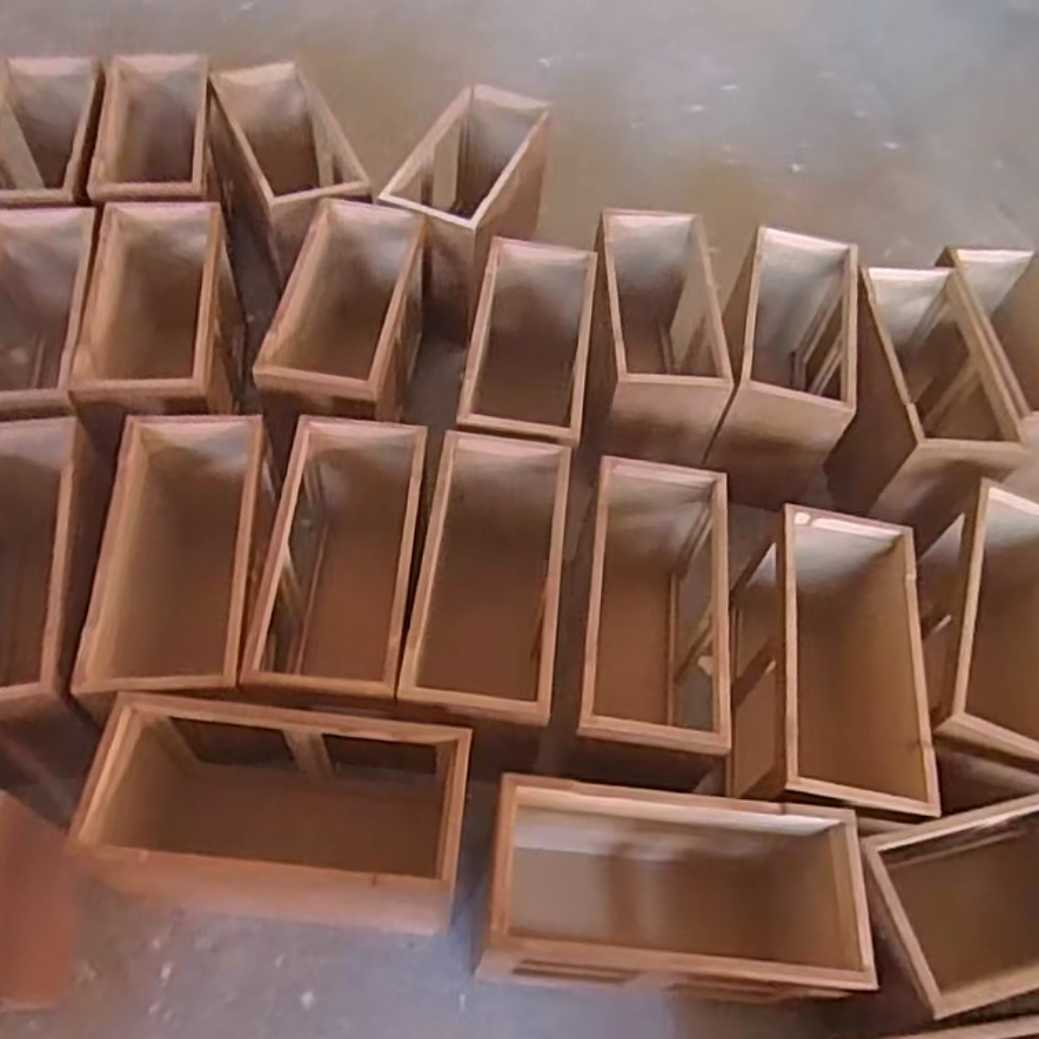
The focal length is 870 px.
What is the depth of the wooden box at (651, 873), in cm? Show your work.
Edges: (489, 878), (868, 908)
Real size ≈ 33.0 cm
Size in pixels = √((868 − 489)² + (908 − 878)²) = 380 px
Depth = focal length × real size ÷ size in pixels = 870 × 33.0 ÷ 380 = 75.6 cm
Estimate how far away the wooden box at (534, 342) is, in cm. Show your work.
Edges: (547, 244), (515, 436)
Real size ≈ 23.8 cm
Size in pixels = √((547 − 515)² + (436 − 244)²) = 195 px
Depth = focal length × real size ÷ size in pixels = 870 × 23.8 ÷ 195 = 106.2 cm
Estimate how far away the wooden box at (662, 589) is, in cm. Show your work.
Edges: (673, 466), (652, 749)
Real size ≈ 29.4 cm
Size in pixels = √((673 − 652)² + (749 − 466)²) = 284 px
Depth = focal length × real size ÷ size in pixels = 870 × 29.4 ÷ 284 = 90.1 cm
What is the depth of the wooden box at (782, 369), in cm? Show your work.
Edges: (802, 233), (770, 509)
Real size ≈ 35.7 cm
Size in pixels = √((802 − 770)² + (509 − 233)²) = 278 px
Depth = focal length × real size ÷ size in pixels = 870 × 35.7 ÷ 278 = 111.7 cm
